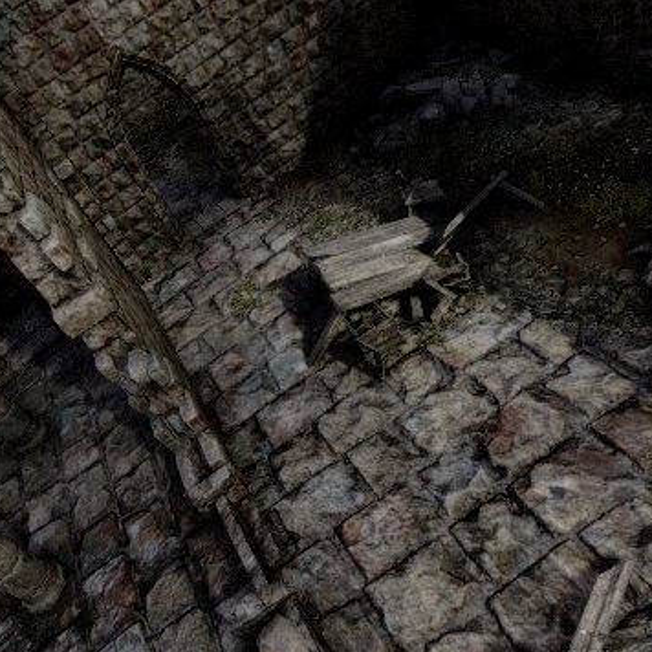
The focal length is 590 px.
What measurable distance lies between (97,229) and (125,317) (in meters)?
4.63

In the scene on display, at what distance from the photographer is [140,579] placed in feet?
25.9

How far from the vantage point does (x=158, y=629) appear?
24.0 feet

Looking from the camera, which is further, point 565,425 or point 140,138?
point 140,138

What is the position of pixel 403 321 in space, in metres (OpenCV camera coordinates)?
(1.15, -0.08, 9.32)

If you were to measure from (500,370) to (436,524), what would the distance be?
7.51 ft

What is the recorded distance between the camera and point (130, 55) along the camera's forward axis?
425 inches

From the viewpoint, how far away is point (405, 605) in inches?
257

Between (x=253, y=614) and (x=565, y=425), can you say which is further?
(x=565, y=425)

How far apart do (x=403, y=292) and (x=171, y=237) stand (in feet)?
19.8

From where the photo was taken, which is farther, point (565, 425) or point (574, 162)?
point (574, 162)

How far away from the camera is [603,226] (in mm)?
9054

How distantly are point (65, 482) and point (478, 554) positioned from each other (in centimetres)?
694

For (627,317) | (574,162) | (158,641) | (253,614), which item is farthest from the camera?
(574,162)

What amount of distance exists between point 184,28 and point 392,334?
7.35 metres

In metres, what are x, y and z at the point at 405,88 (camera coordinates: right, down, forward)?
(1.58, -4.94, 12.42)

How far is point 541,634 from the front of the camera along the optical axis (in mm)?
5923

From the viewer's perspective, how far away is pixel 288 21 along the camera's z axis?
1203 cm

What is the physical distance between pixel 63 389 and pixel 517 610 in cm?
932

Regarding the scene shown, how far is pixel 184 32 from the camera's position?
36.5ft

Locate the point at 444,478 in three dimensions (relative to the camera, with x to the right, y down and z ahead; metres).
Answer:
(1.38, 1.85, 7.37)

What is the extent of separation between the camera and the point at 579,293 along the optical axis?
849 centimetres

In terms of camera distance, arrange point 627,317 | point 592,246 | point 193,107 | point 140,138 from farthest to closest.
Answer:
point 140,138 → point 193,107 → point 592,246 → point 627,317
